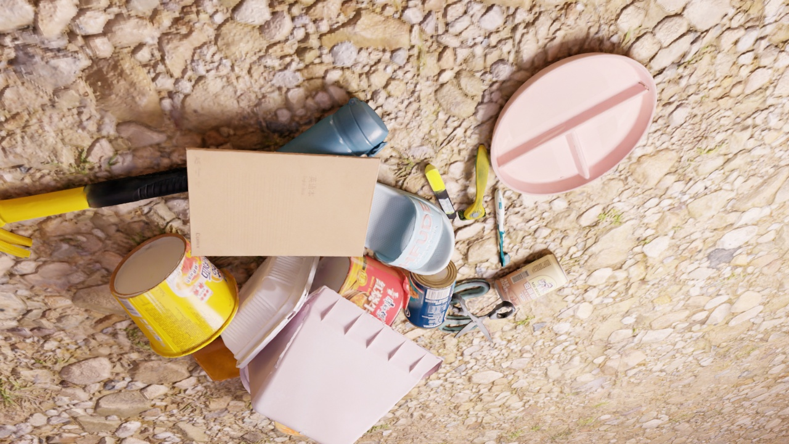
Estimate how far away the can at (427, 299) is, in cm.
91.5
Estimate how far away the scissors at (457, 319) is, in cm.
103.6
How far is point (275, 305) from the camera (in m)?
0.770
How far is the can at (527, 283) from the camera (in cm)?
98.0
